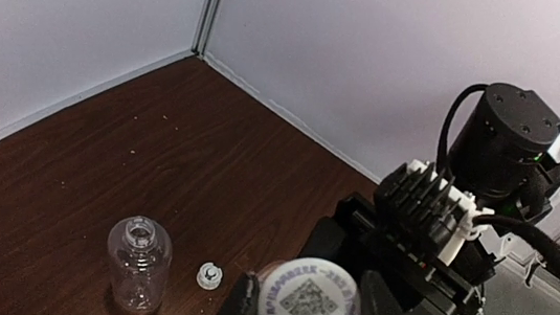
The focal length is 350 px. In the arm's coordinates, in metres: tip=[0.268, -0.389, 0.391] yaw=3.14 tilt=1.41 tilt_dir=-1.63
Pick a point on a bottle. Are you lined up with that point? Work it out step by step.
Bottle: pixel (139, 243)
Spot straight below the gripper: (309, 289)
Gap right in the picture: about -0.084 m
Gap up in the picture: about 0.118 m
Picture right, in the arm's axes = (cos(yaw), sin(yaw)) = (cos(3.14), sin(3.14)) = (-1.000, 0.002)
Picture up, in the arm's axes = (-sin(yaw), cos(yaw)) = (-0.002, -1.000)
Move = gap right * picture right + gap up * picture up = -0.084 * (-1.000, 0.002) + 0.118 * (-0.002, -1.000) = (0.084, -0.118) m
New position = tip + move = (0.268, -0.389) + (0.084, -0.118) = (0.352, -0.507) m
Length of the move = sqrt(0.084^2 + (-0.118)^2) = 0.145 m
Lined up (within 0.02 m)? 0.145 >= 0.02, so no
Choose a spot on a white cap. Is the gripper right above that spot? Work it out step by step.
White cap: pixel (309, 297)
Spot straight below the gripper: (309, 289)
Gap right in the picture: about -0.005 m
Gap up in the picture: about -0.008 m
Picture right, in the arm's axes = (cos(yaw), sin(yaw)) = (cos(3.14), sin(3.14)) = (-1.000, 0.002)
Picture up, in the arm's axes = (-sin(yaw), cos(yaw)) = (-0.002, -1.000)
Move = gap right * picture right + gap up * picture up = -0.005 * (-1.000, 0.002) + (-0.008) * (-0.002, -1.000) = (0.005, 0.008) m
New position = tip + move = (0.268, -0.389) + (0.005, 0.008) = (0.273, -0.381) m
Length of the move = sqrt(0.005^2 + 0.008^2) = 0.009 m
Lined up (within 0.02 m)? 0.009 < 0.02, so yes
